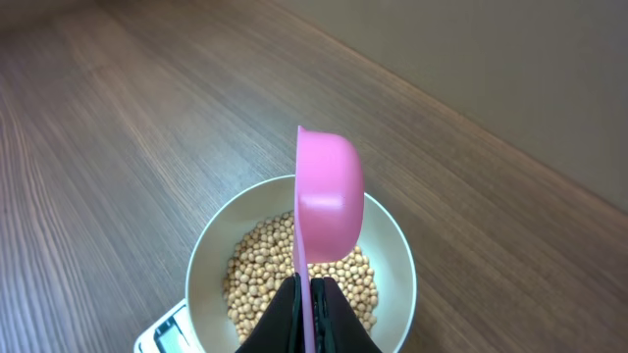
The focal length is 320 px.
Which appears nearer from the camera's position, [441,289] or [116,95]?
[441,289]

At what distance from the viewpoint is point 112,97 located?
1.669 feet

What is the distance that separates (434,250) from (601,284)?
164mm

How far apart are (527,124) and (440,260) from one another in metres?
0.208

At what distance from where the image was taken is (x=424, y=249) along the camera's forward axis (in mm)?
345

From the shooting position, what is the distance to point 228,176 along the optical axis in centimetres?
41.0

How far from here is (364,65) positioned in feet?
1.737

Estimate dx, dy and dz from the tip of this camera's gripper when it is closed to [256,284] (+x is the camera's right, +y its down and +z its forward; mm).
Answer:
(-46, 58, 174)

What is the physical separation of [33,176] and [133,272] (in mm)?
224

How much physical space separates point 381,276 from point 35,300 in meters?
0.355

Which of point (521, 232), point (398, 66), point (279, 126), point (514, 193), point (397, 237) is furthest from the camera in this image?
point (398, 66)

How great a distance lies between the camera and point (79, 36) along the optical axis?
0.616 metres

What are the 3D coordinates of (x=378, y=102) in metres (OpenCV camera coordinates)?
(0.101, -0.110, 0.477)

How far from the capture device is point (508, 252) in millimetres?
340

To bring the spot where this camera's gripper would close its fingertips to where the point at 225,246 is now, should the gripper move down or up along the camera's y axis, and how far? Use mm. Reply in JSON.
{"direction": "down", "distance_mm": 27}

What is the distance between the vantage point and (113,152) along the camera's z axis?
0.441m

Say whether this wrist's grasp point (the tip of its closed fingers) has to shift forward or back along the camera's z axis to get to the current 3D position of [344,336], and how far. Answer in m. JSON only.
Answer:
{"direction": "back", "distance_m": 0.034}

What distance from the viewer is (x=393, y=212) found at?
372 mm

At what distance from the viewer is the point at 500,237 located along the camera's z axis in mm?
349

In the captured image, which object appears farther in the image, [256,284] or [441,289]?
[441,289]

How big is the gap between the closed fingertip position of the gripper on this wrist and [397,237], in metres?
0.167

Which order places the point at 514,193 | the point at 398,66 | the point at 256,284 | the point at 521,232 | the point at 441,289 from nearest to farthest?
the point at 256,284, the point at 441,289, the point at 521,232, the point at 514,193, the point at 398,66

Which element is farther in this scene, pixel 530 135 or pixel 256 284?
pixel 530 135

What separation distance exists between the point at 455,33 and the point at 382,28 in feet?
0.397

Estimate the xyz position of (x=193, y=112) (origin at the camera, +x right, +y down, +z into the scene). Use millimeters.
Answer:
(-177, -97, 482)

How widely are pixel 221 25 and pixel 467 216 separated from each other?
552 mm

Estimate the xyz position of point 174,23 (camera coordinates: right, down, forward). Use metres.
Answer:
(-0.273, -0.306, 0.632)
